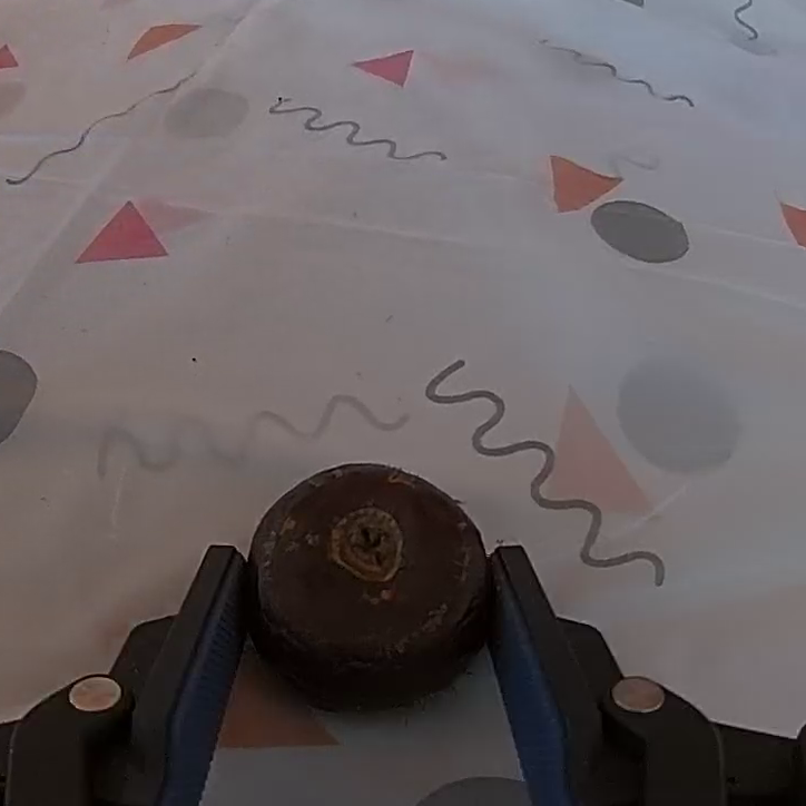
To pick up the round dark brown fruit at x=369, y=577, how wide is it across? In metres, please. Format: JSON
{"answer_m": 0.038}

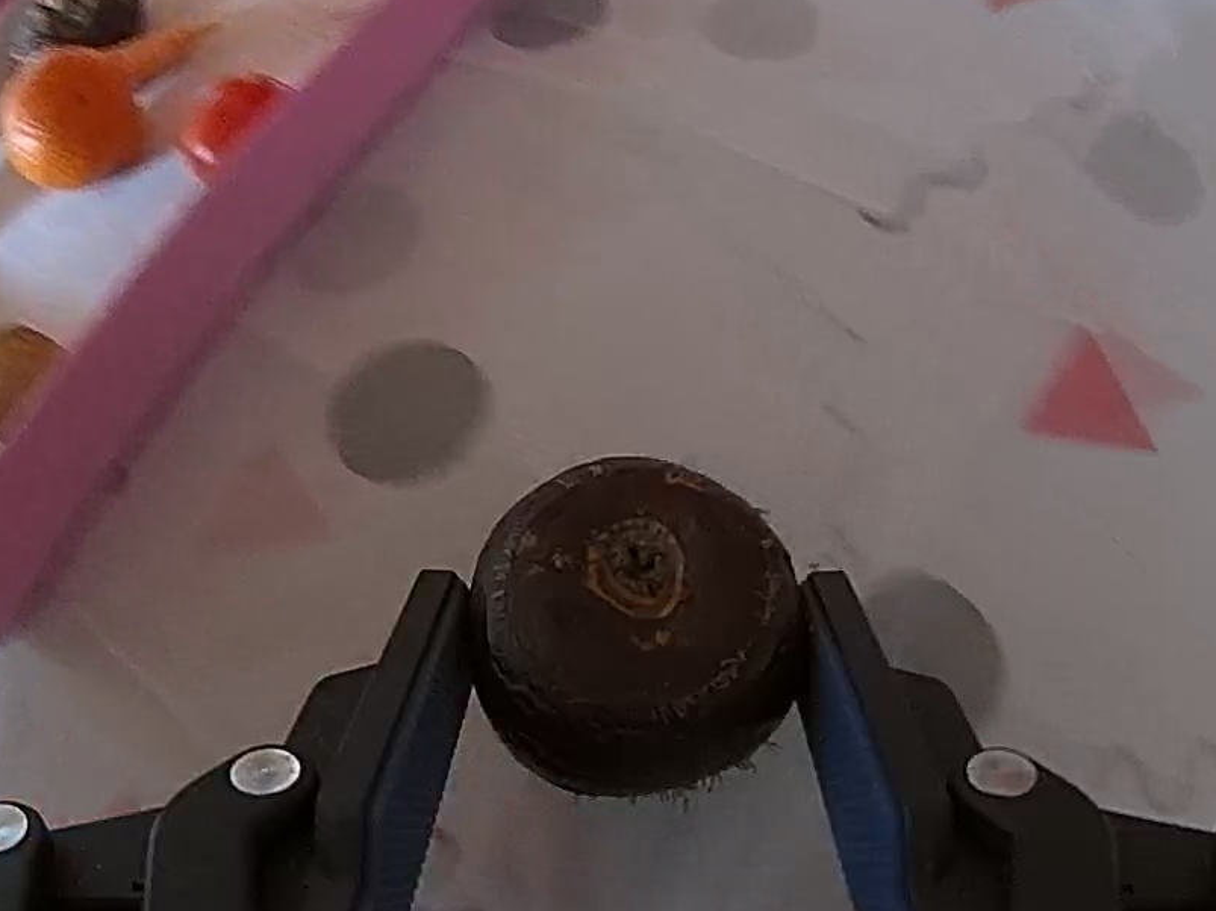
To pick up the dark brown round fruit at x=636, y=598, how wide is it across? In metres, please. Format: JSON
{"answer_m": 0.038}

